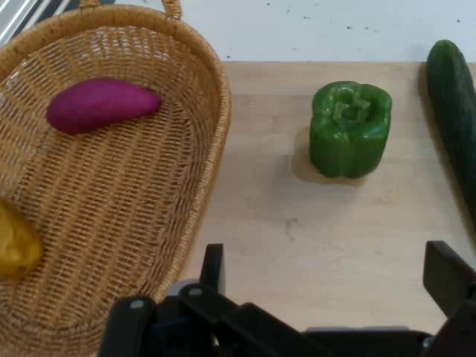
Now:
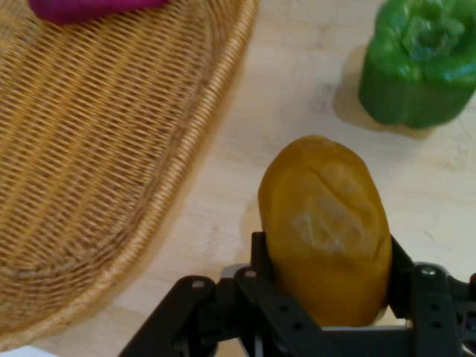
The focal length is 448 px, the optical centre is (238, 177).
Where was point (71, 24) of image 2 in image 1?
[82, 133]
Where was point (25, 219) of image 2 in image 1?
[61, 287]
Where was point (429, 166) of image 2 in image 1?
[367, 202]
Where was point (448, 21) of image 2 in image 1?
[359, 101]
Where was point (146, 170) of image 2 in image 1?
[158, 234]
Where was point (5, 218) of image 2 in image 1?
[42, 289]
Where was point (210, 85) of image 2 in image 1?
[209, 159]
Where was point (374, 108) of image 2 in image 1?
[322, 166]
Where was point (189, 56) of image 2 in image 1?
[180, 146]
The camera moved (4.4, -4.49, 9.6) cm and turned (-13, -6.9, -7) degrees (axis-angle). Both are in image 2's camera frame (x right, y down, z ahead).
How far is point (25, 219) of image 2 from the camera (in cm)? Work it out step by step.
Same point in image 1: (61, 287)
Lens distortion: small
With the camera's turn undone = (61, 287) rotated by (13, 6.9, 7) degrees = (119, 164)
Parallax in x = 119 - 25 = 94 px
Pixels from centre = 119 - 238 = -119 px
Depth = (focal length · move right - pixels from centre · move ahead) / parallax = (448 · 4.4 - (-119) · 9.6) / 94 = (1971.2 - (-1142.4)) / 94 = 3113.6 / 94 = 33.1 cm
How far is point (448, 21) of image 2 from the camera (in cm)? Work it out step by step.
Same point in image 1: (359, 101)
Lens distortion: small
With the camera's turn undone = (359, 101) rotated by (13, 6.9, 7) degrees = (446, 6)
Parallax in y = 6 - 21 = -15 px
Pixels from centre = 6 - 177 = -171 px
Depth = (focal length · move down - pixels from centre · move ahead) / parallax = (448 · (-4.49) - (-171) · 9.6) / (-15) = (-2011.52 - (-1641.6)) / (-15) = -369.92 / (-15) = 24.7 cm
